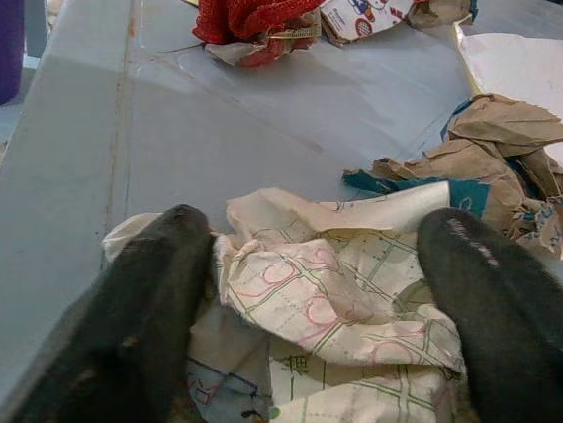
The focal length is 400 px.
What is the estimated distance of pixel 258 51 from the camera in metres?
0.166

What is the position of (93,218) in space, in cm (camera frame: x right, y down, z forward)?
(-4.8, 0.2, 10.2)

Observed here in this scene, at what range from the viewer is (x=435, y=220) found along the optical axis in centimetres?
10.3

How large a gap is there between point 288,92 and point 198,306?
0.111m

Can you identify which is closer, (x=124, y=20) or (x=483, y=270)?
(x=483, y=270)

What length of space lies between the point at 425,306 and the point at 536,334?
2.9 centimetres

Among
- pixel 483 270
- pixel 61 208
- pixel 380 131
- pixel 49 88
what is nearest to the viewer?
pixel 483 270

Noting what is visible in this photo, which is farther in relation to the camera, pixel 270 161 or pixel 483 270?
pixel 270 161

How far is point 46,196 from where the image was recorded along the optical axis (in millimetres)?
102

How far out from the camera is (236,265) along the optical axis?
8.8cm

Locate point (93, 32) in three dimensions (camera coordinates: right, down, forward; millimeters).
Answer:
(-76, -72, 160)

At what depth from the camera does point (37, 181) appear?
0.103 m

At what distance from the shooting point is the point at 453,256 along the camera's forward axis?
0.087 metres

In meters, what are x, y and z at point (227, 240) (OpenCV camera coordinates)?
(-0.013, 0.007, 0.099)

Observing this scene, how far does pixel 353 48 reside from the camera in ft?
0.737

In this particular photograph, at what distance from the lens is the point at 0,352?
75 mm

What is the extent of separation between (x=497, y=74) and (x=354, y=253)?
16.8cm

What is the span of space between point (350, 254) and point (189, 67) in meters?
0.106

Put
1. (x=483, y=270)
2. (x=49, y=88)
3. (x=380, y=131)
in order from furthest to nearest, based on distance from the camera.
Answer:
(x=380, y=131) → (x=49, y=88) → (x=483, y=270)

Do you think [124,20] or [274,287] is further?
[124,20]

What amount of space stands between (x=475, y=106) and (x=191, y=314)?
12.8 cm

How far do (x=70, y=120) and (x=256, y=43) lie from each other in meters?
0.083

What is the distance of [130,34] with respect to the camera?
167 mm
